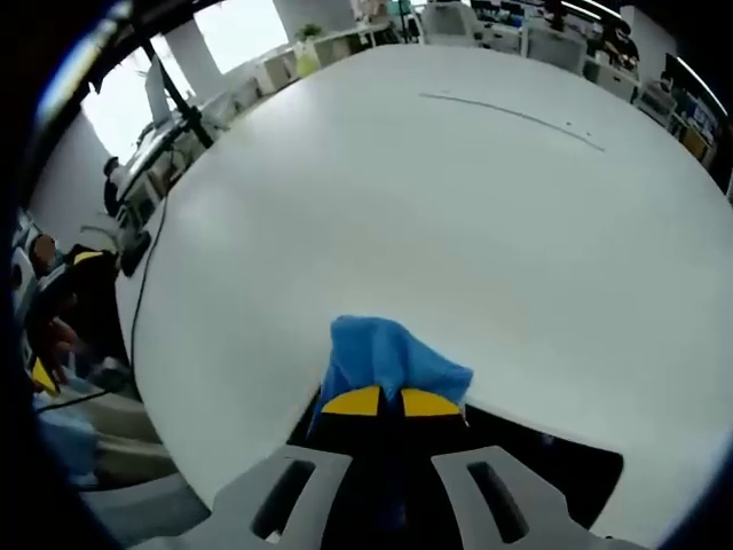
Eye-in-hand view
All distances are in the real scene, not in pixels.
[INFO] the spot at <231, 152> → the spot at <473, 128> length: 412 mm
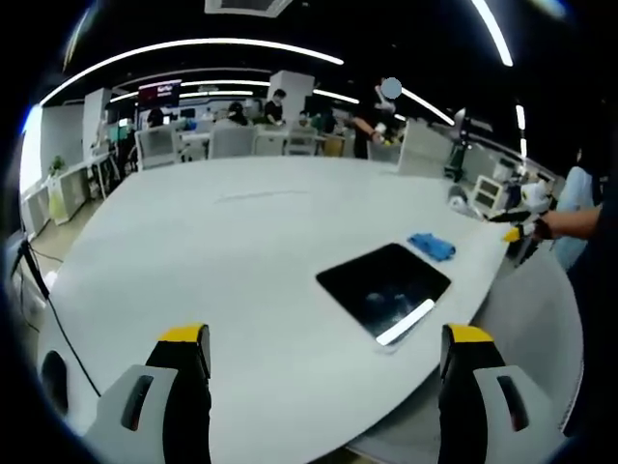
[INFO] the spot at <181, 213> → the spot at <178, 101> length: 2592 mm
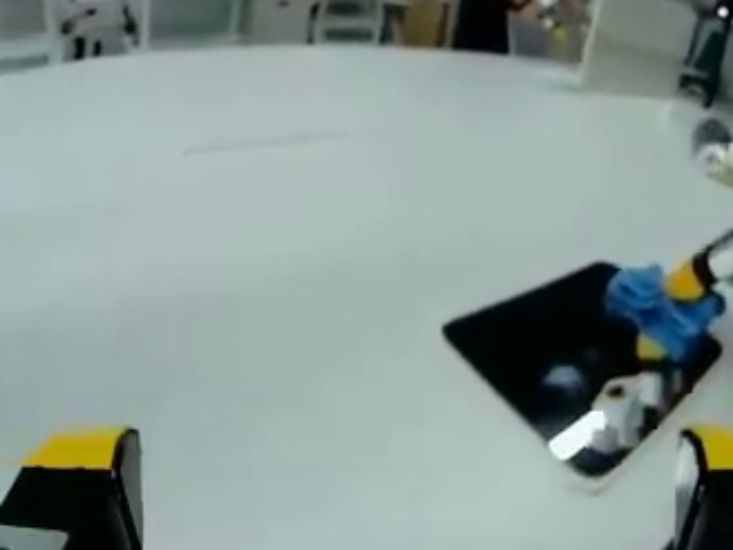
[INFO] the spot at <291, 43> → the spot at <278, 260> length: 2887 mm
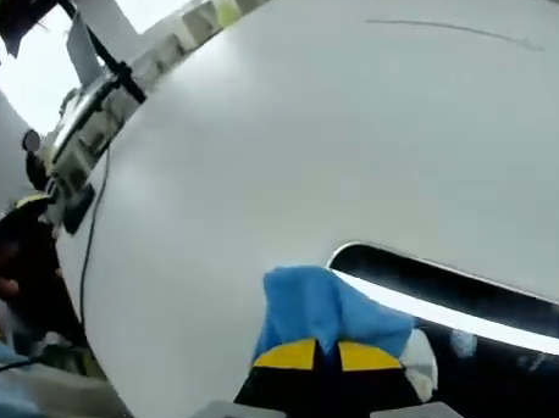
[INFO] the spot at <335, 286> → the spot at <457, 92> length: 210 mm
